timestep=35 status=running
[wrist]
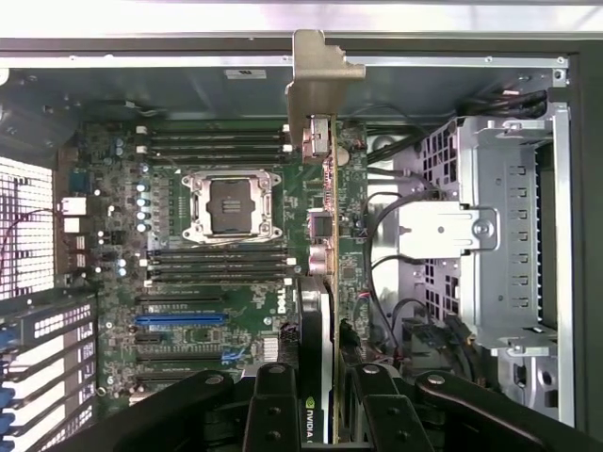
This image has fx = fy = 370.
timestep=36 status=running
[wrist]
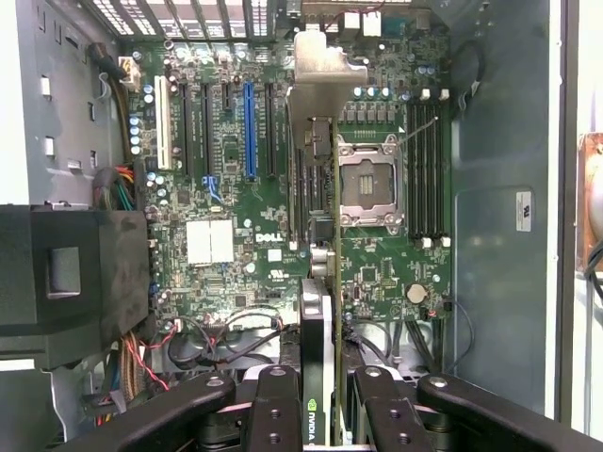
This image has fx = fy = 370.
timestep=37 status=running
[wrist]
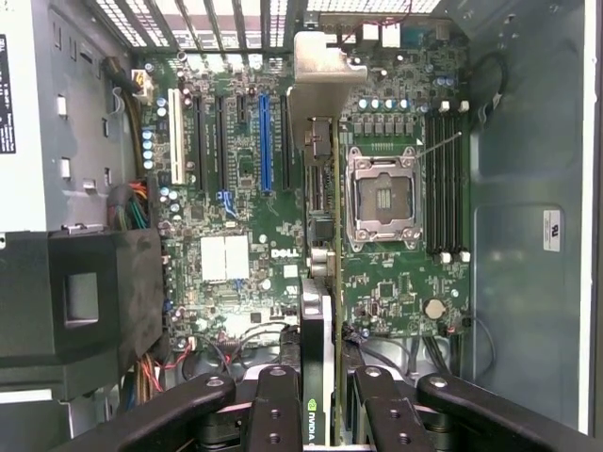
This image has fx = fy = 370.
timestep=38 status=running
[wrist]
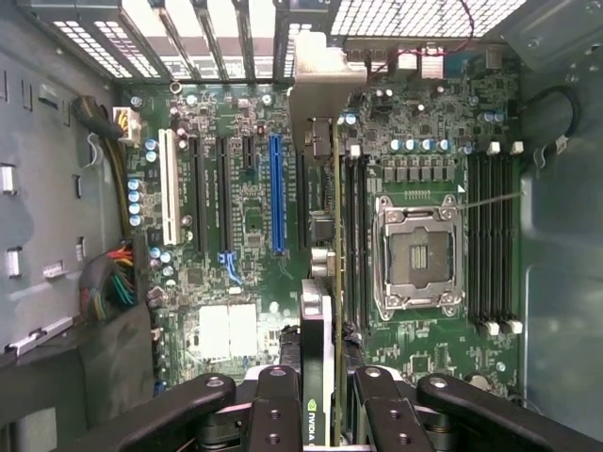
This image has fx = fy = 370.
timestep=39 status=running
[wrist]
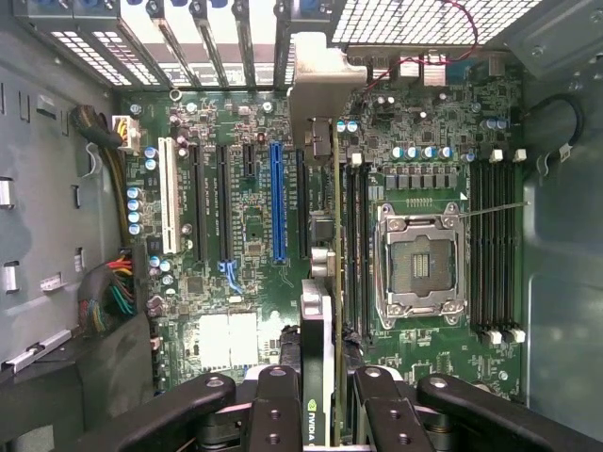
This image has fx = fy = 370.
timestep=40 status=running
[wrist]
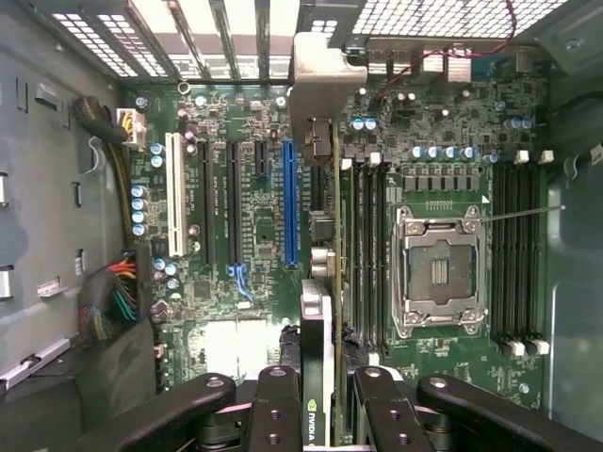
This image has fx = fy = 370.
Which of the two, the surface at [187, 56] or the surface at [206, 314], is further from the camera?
surface at [206, 314]
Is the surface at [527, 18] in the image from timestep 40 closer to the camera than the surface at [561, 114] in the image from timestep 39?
Yes
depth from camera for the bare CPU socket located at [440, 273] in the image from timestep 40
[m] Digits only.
0.289
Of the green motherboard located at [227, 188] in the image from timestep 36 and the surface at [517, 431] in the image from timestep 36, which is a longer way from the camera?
green motherboard located at [227, 188] in the image from timestep 36
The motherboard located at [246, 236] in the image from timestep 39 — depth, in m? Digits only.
0.293
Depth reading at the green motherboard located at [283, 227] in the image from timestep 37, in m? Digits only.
0.364
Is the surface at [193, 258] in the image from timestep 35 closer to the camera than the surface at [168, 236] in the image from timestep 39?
No
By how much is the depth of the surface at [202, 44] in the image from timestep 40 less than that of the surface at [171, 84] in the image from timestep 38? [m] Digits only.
0.075
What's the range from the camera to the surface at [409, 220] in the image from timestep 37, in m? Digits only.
0.370
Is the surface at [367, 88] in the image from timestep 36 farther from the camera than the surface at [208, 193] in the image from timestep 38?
Yes
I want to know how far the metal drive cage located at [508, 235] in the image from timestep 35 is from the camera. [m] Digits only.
0.317
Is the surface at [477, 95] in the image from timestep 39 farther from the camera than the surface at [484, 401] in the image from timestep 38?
Yes
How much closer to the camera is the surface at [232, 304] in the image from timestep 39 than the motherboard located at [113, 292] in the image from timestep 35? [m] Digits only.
0.091
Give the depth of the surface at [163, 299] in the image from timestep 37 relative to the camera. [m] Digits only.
0.337
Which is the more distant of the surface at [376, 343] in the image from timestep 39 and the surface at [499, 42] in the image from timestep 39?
surface at [376, 343] in the image from timestep 39
